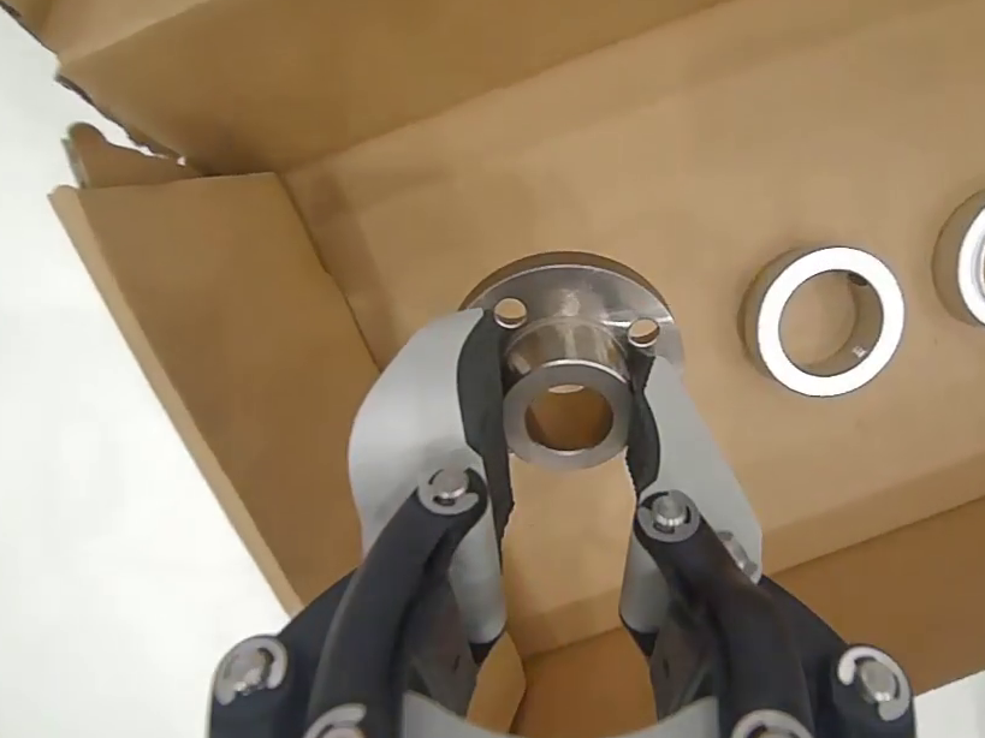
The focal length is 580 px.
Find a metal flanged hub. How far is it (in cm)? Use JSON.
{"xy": [576, 317], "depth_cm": 12.4}
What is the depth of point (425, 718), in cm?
6.1
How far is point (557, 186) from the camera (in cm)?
18.6
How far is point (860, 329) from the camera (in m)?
0.198
